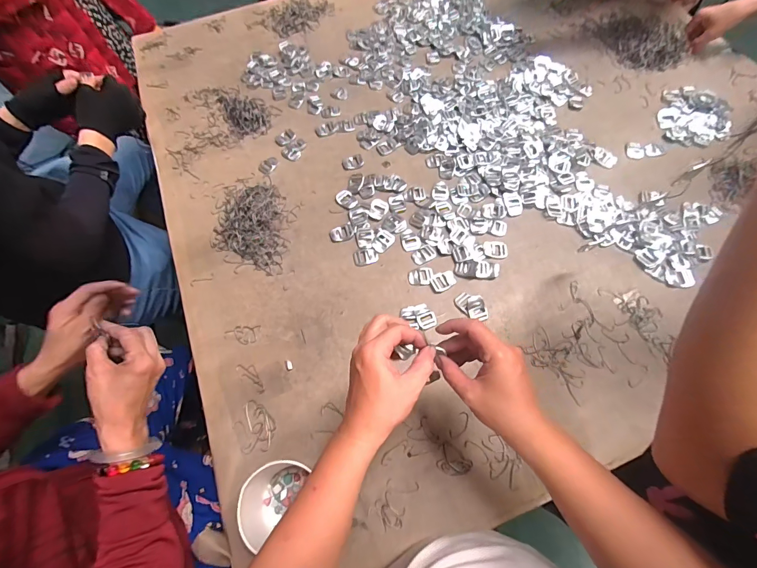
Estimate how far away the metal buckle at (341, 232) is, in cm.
62.4
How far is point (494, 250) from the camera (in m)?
0.596
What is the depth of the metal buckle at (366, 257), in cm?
60.2
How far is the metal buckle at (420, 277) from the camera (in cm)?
58.3
